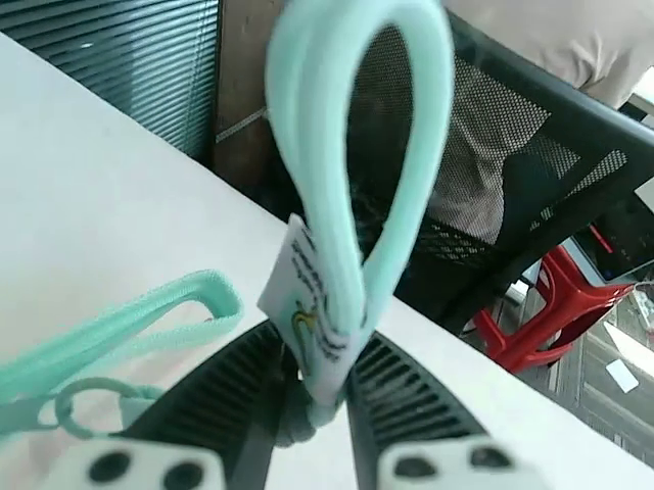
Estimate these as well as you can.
the point at (x=200, y=348) depth (centimetres)	39.5
the point at (x=174, y=206) or the point at (x=56, y=451) in front	point at (x=56, y=451)
the point at (x=55, y=157) camera range (centimetres)	45.7
the point at (x=161, y=195) depth (centimetres)	47.6
